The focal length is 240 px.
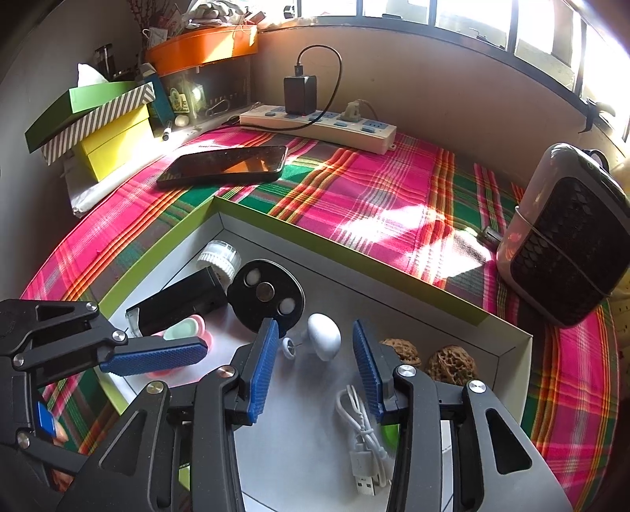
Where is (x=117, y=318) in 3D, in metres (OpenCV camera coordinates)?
(-0.132, 0.036, 0.122)

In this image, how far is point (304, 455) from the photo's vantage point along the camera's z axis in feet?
0.314

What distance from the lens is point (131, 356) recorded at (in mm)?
82

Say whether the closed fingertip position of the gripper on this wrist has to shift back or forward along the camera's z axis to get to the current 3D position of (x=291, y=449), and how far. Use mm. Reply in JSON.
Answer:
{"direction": "back", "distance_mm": 31}

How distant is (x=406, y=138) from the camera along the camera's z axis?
1.129 ft

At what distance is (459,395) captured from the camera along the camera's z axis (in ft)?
0.215

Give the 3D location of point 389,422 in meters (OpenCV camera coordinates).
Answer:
(0.025, 0.052, 0.065)

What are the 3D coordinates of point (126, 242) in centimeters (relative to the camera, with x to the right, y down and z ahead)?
(-18.9, -2.2, 19.2)

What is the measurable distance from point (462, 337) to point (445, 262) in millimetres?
69

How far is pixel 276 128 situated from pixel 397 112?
0.222m

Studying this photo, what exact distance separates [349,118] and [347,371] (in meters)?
0.331

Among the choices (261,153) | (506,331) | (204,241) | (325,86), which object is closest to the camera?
(506,331)

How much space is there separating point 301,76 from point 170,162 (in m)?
0.235

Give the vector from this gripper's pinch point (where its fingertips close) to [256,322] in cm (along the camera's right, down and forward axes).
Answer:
(-3.4, -0.3, 0.4)

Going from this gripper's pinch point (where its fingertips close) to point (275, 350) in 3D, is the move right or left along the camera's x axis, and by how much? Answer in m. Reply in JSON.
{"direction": "left", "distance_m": 0.018}

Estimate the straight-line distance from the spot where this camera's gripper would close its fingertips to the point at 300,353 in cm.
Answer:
1.7

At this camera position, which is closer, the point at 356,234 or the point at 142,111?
the point at 356,234

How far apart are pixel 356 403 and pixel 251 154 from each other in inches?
10.88

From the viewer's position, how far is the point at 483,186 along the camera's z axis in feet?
0.875

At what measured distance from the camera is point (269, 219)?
0.155m

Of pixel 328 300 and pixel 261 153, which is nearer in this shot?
pixel 328 300

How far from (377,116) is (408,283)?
0.396 metres

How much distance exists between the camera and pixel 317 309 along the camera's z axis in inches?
5.89

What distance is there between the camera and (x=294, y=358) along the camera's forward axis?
130mm

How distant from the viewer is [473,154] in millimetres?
327

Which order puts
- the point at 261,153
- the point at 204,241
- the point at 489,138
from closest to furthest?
the point at 204,241 → the point at 261,153 → the point at 489,138
